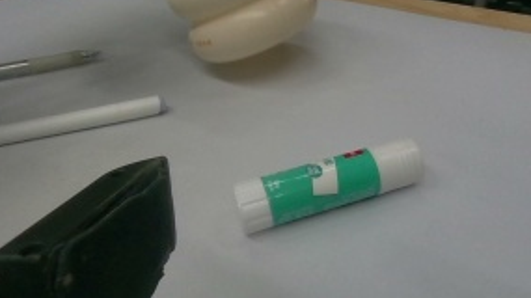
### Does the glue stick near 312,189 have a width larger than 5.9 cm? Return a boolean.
false

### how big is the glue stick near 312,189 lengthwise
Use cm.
9.4

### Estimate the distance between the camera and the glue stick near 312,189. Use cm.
19.3

